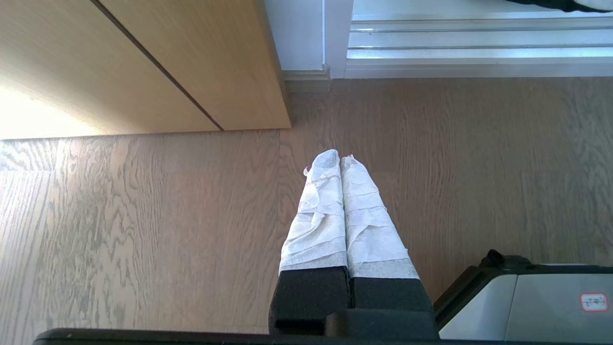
Distance from camera: which is greater, the spot at (459, 59) or the light wood cabinet located at (143, 62)?
A) the light wood cabinet located at (143, 62) B) the spot at (459, 59)
B
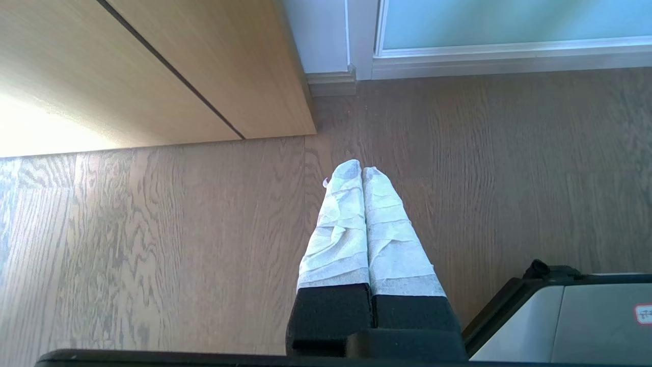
Distance from camera: which is greater, the spot at (539, 153) or the door located at (510, 23)?
A) the spot at (539, 153) B) the door located at (510, 23)
A
